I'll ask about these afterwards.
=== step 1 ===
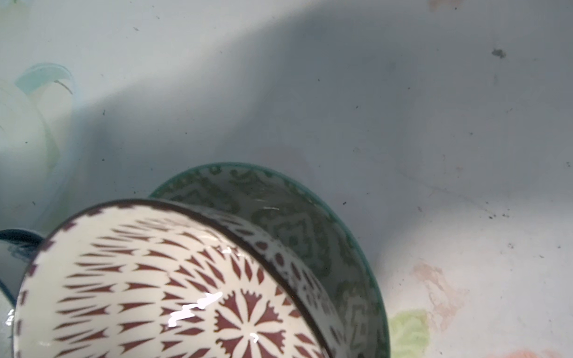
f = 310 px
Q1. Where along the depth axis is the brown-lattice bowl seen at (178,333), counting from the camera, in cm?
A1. Around 13.6 centimetres

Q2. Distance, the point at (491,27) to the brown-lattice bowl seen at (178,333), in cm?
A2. Around 18.1 centimetres

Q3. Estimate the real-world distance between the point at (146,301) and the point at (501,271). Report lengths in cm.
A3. Around 15.1 centimetres

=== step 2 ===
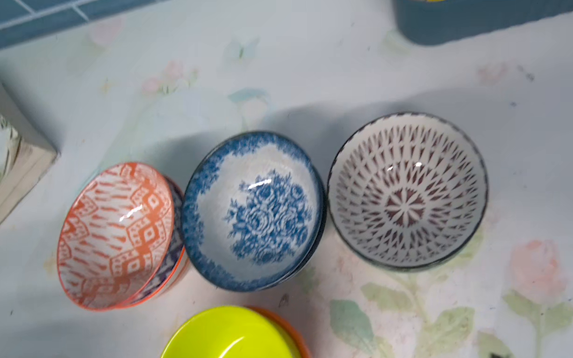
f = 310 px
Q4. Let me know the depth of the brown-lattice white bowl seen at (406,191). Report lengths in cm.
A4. Around 26.3 centimetres

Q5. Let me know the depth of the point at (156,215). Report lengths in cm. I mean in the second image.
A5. Around 33.4 centimetres

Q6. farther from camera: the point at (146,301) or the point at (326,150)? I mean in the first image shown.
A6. The point at (326,150)

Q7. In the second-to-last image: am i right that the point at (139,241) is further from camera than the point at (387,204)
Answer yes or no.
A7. No

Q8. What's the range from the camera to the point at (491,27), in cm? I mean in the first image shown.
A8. Around 12.9 centimetres

